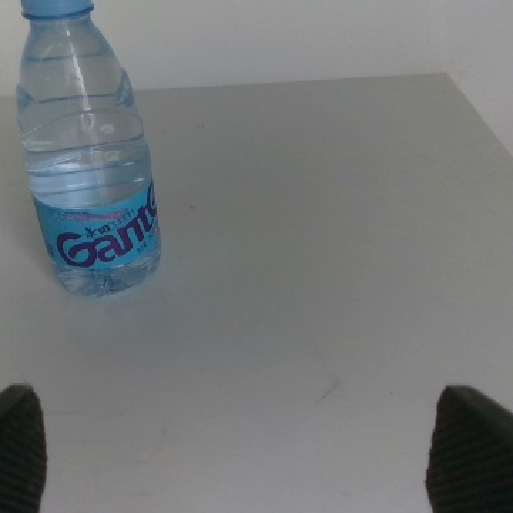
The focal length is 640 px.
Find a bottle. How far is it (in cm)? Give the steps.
Pixel: (80, 121)
Endpoints: (24, 155), (143, 132)
Apparent span = √((143 − 24)² + (155 − 132)²) = 121 px
Actual span ≈ 6.2 cm
Distance from the camera = focal length × actual span / apparent span = 640 × 6.2 / 121 = 32.8 cm
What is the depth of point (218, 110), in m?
0.59
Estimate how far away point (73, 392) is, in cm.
30.7
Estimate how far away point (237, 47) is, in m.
0.61
